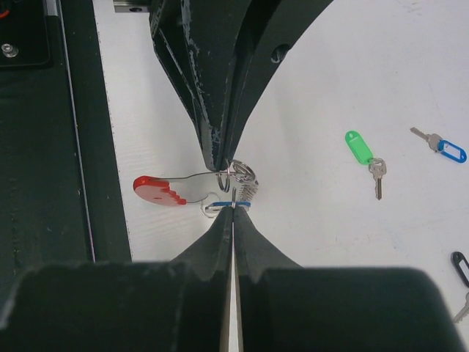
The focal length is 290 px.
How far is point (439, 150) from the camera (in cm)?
39.0
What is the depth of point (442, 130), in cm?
40.2
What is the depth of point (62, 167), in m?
0.283
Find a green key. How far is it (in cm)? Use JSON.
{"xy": [354, 139], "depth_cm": 36.4}
